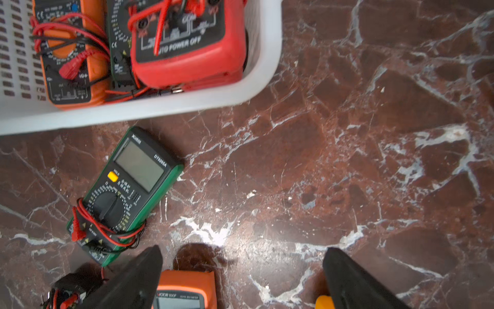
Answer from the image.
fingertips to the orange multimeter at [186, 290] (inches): 6.5
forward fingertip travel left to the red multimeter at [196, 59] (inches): 2.8
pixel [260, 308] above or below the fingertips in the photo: below
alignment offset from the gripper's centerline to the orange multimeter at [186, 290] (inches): left by 2.6 / down by 5.5
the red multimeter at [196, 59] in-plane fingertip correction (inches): left by 1.2 / up by 3.5
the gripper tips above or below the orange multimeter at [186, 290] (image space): above
